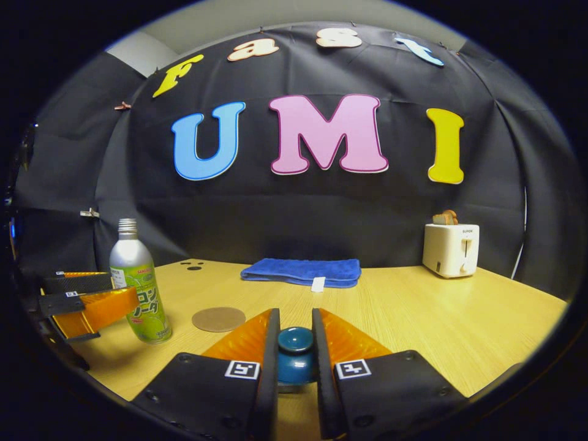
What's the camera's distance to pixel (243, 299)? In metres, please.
0.401 metres
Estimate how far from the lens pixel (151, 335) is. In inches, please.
6.8 inches
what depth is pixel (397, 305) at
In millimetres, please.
330 millimetres
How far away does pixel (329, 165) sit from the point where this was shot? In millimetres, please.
584 millimetres
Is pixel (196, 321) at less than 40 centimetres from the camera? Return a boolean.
true
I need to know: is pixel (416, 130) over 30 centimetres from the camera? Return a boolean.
true
